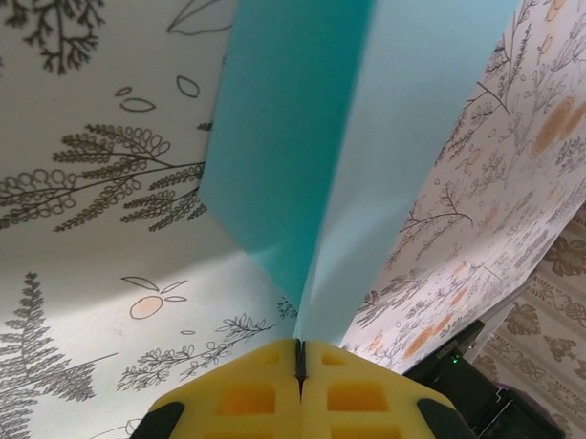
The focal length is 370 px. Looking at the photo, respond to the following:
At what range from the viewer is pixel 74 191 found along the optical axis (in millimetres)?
70

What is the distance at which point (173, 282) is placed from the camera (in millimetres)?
99

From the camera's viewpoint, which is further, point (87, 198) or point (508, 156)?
point (508, 156)

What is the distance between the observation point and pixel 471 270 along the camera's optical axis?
0.310 m

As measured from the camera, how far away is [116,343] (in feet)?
0.322

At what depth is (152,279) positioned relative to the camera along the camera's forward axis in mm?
94

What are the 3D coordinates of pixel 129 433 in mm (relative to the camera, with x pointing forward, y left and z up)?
(125, 56, -73)

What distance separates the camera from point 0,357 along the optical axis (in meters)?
0.079

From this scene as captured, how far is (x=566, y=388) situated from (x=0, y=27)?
807mm

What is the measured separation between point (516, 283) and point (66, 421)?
58.5 centimetres

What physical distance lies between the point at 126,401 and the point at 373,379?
0.085 metres

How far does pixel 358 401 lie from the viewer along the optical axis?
0.071 m

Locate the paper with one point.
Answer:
[366, 136]

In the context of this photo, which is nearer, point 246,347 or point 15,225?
point 15,225

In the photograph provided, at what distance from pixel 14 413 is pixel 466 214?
223 millimetres

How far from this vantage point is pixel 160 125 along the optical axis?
7.3cm

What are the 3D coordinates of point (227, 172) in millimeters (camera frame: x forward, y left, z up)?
(87, 15, 11)

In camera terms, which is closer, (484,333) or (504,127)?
(504,127)
